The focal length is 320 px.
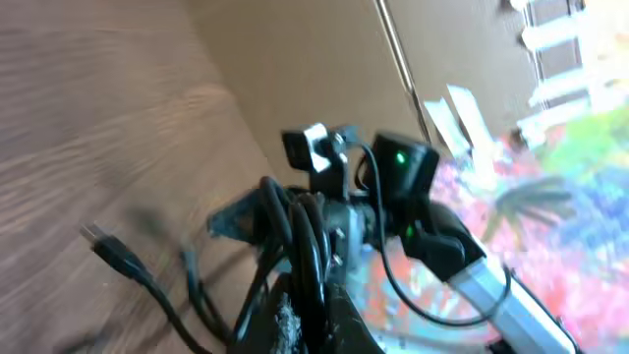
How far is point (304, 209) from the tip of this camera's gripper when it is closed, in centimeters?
2.4

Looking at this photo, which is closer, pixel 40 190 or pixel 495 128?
pixel 40 190

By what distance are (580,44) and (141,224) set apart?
1003 mm

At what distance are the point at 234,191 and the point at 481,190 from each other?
72.2 cm

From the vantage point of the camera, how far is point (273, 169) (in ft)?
3.067

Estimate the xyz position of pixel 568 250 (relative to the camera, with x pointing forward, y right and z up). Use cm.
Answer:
(101.3, 81.1, -23.3)

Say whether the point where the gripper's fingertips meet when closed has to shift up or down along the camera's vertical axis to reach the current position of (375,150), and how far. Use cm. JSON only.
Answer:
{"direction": "up", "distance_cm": 6.2}

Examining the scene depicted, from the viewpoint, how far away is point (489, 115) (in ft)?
2.765

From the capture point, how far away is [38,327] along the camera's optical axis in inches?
9.97

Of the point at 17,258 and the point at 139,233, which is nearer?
the point at 17,258

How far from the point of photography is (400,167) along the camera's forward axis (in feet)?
1.103

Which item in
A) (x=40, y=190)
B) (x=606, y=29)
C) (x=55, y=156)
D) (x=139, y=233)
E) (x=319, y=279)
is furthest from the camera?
(x=606, y=29)

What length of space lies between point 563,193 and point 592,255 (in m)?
0.267

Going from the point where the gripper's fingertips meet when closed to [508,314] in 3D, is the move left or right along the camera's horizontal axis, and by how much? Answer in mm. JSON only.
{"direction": "right", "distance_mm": 224}

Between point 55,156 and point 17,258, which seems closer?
point 17,258

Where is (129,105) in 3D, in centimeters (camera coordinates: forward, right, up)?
(45.2, -26.5, 10.2)

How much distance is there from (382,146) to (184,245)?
30.9cm

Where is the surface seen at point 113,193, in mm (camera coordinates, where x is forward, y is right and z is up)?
(370, -236, -18)

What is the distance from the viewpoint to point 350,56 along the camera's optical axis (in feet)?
2.612

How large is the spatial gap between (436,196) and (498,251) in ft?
0.988

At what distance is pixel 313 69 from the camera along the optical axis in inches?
32.06

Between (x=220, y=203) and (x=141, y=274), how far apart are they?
9.25 inches

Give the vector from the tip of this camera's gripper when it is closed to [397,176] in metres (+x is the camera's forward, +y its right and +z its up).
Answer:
(0.244, 0.088, 0.035)

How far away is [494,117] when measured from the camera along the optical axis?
0.843 metres

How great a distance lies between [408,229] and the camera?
0.348m

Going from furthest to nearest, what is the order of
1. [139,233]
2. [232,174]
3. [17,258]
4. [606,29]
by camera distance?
[606,29]
[232,174]
[139,233]
[17,258]

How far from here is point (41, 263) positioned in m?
0.272
